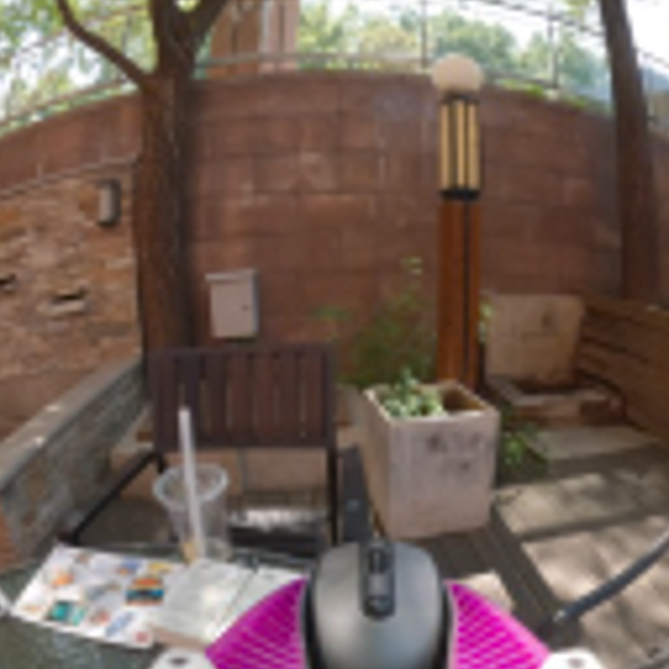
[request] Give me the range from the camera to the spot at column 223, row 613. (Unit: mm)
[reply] 384
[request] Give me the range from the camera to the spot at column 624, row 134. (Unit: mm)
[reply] 2684
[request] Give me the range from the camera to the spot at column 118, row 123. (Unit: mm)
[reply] 2904
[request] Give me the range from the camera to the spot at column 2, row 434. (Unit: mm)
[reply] 2853
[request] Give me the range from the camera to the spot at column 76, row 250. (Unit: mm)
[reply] 2888
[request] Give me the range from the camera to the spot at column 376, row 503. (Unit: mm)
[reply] 1860
